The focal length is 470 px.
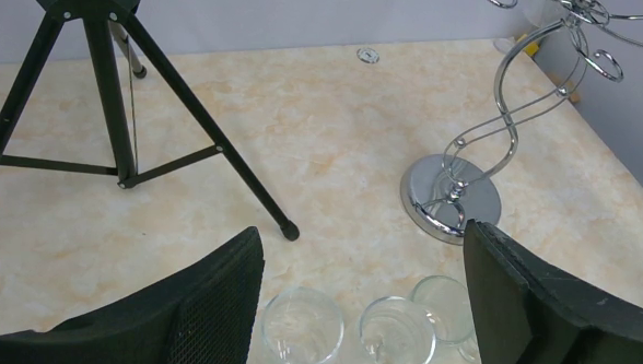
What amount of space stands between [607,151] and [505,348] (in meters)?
0.852

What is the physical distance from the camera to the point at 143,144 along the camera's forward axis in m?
0.626

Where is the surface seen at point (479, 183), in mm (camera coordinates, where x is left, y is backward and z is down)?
(-231, -669, 2)

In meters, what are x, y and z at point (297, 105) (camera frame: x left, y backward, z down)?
(0.034, -0.723, -0.116)

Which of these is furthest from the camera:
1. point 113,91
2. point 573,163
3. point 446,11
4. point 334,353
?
point 446,11

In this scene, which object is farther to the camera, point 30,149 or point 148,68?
point 148,68

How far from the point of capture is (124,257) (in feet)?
1.739

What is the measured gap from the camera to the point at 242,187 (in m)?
0.613

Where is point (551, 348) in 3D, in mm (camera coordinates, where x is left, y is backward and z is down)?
(-39, -77, 28)

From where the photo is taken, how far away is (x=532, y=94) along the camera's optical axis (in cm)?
86.4

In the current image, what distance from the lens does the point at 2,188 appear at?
554 mm

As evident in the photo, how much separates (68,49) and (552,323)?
0.748m

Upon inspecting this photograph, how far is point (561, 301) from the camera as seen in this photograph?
0.081m

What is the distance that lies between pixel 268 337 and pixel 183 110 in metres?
0.430

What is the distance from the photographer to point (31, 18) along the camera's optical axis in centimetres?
63.2

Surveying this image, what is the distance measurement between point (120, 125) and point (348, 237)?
0.935 ft

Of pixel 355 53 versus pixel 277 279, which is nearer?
pixel 277 279

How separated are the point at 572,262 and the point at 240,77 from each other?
0.560 meters

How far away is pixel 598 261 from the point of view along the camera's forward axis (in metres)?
0.644

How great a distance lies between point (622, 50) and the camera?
82.6 centimetres

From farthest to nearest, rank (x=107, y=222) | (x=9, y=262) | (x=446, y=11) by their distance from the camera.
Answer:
1. (x=446, y=11)
2. (x=107, y=222)
3. (x=9, y=262)

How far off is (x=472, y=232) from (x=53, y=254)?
0.505 meters

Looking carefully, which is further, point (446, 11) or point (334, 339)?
point (446, 11)
